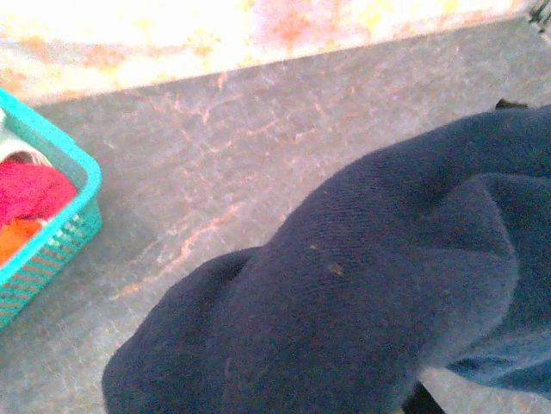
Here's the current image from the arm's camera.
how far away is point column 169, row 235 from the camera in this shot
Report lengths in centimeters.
41.6 centimeters
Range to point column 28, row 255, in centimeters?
29.6 centimeters
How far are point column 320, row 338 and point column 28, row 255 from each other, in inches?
12.6 inches
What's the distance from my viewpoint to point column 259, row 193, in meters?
0.442 meters
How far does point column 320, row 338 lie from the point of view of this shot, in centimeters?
6.9 centimeters
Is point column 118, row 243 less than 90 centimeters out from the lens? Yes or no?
Yes
